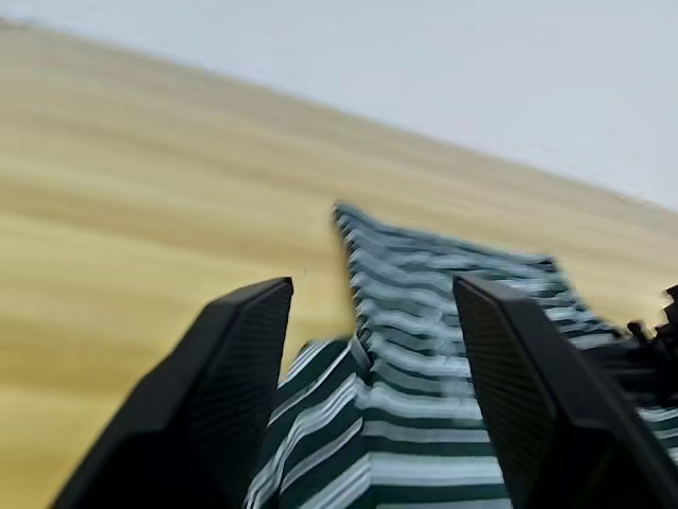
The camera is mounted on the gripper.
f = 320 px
Can you tell me which is farther away, pixel (468, 16) or pixel (360, 276)?
Options: pixel (468, 16) | pixel (360, 276)
-> pixel (468, 16)
Is pixel (206, 328) in excess of 40 millimeters from the lens?
Options: Yes | No
-> Yes
Is the distance from the camera to pixel (267, 262) greater than the distance to pixel (623, 22)?
Options: No | Yes
-> No
How far into the scene is pixel (587, 311), counting from the camera?
Options: 1723 millimeters | 786 millimeters | 163 millimeters | 358 millimeters
-> 358 millimeters
Quick one: depth of pixel (304, 278)?
Options: 142 millimeters | 75 millimeters | 267 millimeters
-> 267 millimeters
